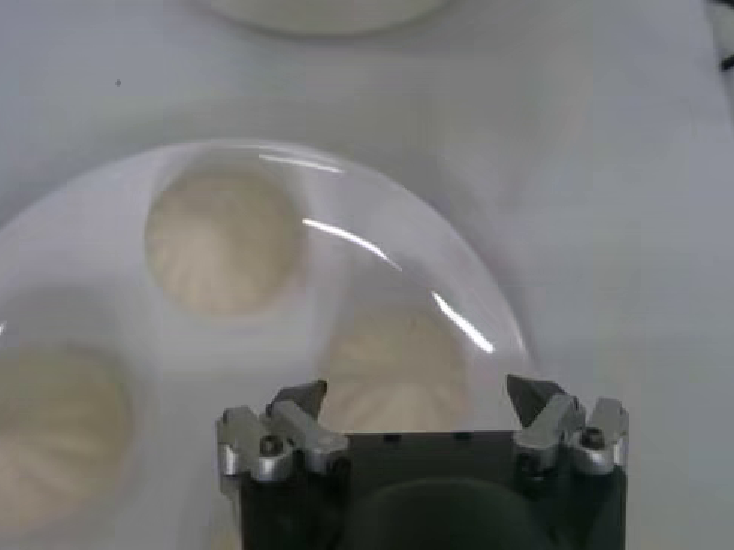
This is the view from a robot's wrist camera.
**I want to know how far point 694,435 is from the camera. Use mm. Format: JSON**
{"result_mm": 291}

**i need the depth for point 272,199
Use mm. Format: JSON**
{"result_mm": 290}

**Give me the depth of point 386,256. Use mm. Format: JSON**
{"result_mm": 289}

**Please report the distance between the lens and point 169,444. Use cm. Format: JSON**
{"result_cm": 26.3}

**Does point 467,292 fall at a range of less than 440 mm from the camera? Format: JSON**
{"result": true}

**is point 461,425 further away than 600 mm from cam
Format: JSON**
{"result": false}

